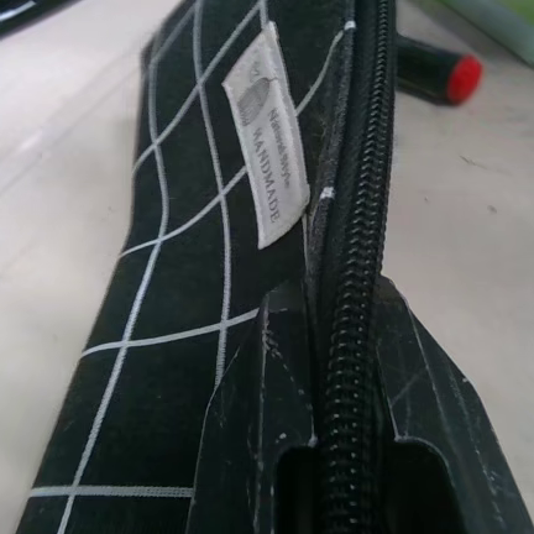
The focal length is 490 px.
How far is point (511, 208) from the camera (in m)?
0.15
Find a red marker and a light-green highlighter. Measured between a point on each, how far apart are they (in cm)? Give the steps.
Red marker: at (440, 73), depth ≈ 19.1 cm
Light-green highlighter: at (514, 15), depth ≈ 21.0 cm
Difference in the image plane ≈ 5.1 cm
Depth difference = 21.0 - 19.1 = 1.9 cm
Distance = √(difference in the image plane² + depth difference²) = √(5.1² + 1.9²) = 5.4 cm
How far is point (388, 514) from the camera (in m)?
0.06
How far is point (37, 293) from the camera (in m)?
0.17
